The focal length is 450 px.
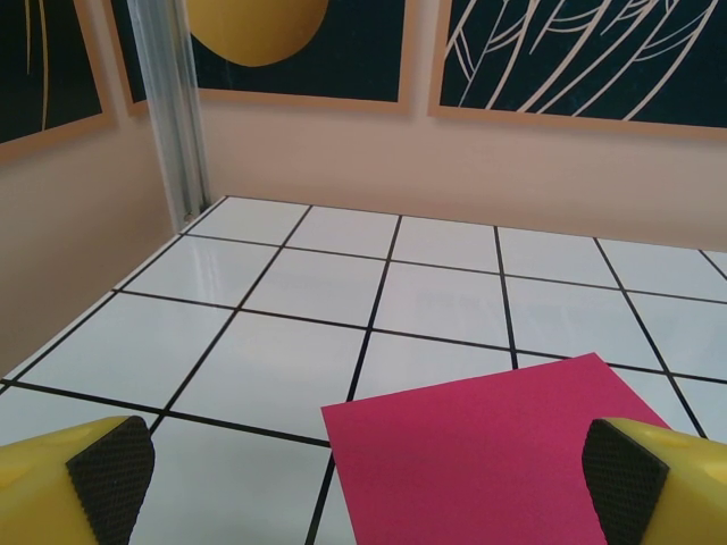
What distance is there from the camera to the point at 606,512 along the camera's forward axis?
0.09 metres

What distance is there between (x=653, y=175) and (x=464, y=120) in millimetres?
195

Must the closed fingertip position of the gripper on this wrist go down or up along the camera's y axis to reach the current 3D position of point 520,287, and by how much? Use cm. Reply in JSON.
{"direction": "up", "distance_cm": 2.4}

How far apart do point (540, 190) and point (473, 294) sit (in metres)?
0.17

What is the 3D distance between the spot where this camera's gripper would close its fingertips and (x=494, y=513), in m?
0.15

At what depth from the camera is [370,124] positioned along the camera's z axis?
0.46 m

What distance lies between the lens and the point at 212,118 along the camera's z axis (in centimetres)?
48.7

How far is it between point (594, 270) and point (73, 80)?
467mm

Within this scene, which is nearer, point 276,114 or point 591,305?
point 591,305

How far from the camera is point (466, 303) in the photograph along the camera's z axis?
1.156 ft

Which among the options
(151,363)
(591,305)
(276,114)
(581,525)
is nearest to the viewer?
(581,525)

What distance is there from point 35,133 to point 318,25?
0.849 feet

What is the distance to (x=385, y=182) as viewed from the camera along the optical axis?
490 mm

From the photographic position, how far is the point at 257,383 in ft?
0.90

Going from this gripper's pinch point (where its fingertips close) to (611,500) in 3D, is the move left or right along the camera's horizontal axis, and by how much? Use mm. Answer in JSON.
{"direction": "right", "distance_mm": 46}

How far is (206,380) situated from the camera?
274 millimetres

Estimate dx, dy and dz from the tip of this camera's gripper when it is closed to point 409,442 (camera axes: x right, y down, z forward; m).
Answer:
(0.024, 0.056, 0.147)

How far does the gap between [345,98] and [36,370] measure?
1.151ft

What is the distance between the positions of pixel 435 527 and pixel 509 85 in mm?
382

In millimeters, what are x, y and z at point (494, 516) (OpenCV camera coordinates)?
(62, 112, 208)

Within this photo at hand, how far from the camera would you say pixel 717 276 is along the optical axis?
402 millimetres

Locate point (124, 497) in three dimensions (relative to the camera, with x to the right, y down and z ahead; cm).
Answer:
(-4.6, 4.3, 8.6)

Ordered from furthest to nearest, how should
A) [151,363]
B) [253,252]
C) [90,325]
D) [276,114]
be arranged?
[276,114] → [253,252] → [90,325] → [151,363]

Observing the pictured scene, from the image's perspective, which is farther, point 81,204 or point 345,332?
point 81,204

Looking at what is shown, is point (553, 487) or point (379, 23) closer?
point (553, 487)

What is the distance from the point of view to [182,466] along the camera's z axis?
8.81 inches

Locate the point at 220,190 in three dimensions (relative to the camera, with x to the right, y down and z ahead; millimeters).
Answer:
(-165, -100, 527)
